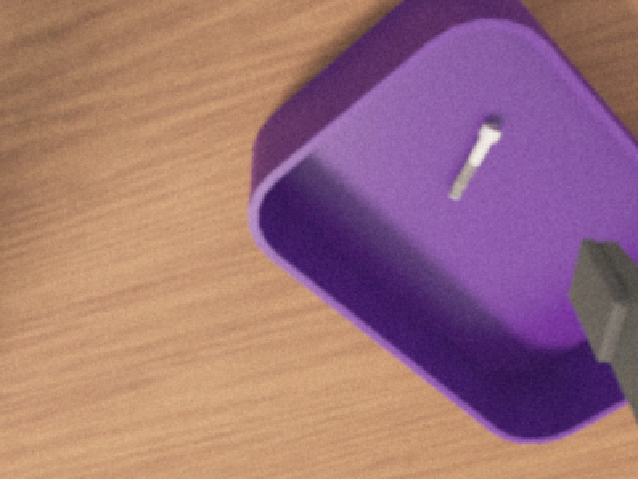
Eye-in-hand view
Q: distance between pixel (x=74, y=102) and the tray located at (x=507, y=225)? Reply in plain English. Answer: Around 15.2 cm.
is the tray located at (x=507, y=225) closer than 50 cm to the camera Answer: Yes.
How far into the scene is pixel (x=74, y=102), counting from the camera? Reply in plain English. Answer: It's roughly 24.9 cm from the lens.
